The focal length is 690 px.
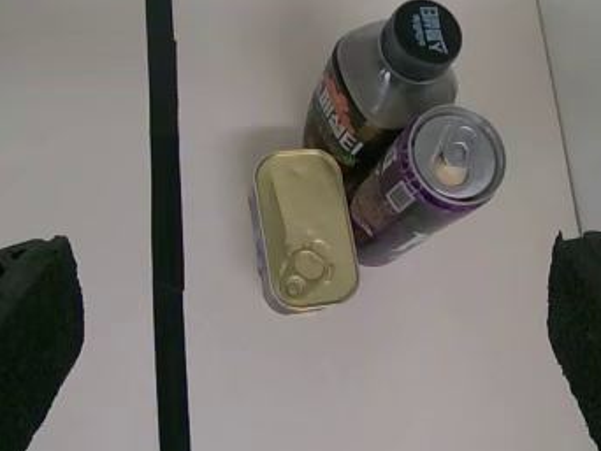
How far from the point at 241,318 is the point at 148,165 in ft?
0.390

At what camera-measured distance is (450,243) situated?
1.640ft

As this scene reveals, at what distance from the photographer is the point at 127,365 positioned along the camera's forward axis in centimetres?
43.3

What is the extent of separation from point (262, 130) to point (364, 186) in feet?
0.371

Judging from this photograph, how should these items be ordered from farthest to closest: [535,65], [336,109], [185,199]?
[535,65] > [185,199] > [336,109]

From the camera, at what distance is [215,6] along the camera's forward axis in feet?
1.674

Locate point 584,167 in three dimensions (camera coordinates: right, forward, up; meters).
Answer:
(0.223, 0.525, 0.046)

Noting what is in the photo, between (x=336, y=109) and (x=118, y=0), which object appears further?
(x=118, y=0)

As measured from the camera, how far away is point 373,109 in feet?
1.241

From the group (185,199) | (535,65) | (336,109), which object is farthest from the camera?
(535,65)

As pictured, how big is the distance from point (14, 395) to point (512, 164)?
0.485 m

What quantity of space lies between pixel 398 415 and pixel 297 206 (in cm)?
15.6

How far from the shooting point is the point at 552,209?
0.526 metres

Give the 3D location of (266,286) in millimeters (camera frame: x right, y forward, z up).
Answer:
(-21, 441, -38)

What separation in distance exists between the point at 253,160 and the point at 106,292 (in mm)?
131

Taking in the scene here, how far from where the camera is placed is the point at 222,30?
0.506 meters

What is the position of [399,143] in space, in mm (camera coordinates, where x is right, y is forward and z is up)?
(52, 355, 43)

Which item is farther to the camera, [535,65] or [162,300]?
[535,65]

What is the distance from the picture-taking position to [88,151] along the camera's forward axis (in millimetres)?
463

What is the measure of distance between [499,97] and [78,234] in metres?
0.333

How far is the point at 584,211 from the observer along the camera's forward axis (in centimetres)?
52.6

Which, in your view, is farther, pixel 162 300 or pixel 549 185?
pixel 549 185

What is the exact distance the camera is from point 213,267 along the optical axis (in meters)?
0.460
